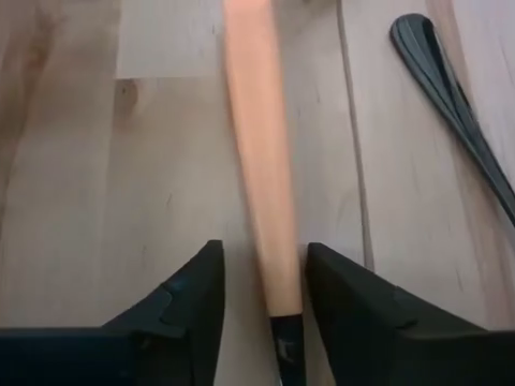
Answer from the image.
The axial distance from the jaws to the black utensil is 24 mm.
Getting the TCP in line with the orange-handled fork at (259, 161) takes 3 mm left and 30 mm up.
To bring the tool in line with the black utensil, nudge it right.
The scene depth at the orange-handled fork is 103 mm.
